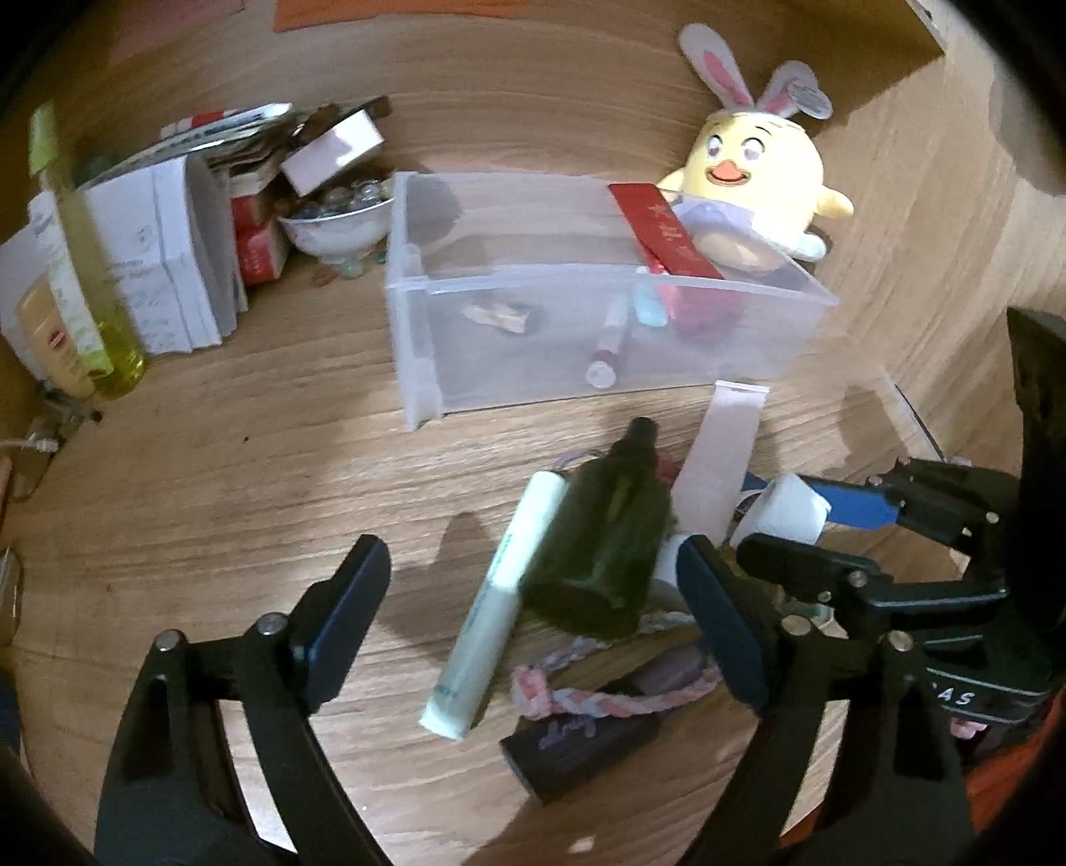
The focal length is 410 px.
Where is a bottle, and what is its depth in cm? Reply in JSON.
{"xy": [586, 578], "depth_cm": 10.7}
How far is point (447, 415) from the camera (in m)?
0.196
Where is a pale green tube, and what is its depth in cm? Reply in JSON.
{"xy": [457, 699], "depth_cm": 10.4}
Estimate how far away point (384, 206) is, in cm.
24.7
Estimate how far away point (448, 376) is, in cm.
17.3
